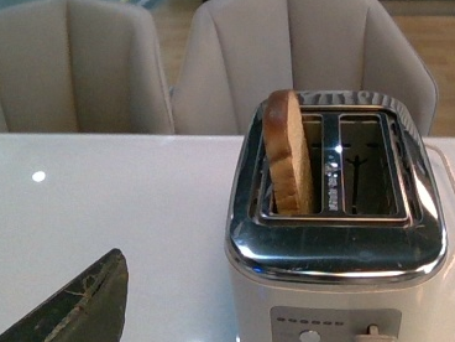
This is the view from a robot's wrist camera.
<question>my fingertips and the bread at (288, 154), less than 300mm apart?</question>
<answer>Yes</answer>
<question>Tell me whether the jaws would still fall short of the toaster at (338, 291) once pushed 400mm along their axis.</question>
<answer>No</answer>
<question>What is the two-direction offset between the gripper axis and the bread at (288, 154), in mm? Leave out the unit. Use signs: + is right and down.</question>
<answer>(-8, 107)</answer>
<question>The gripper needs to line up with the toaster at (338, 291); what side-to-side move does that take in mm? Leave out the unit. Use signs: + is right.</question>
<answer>23</answer>
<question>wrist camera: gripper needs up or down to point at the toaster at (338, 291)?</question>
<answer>down</answer>
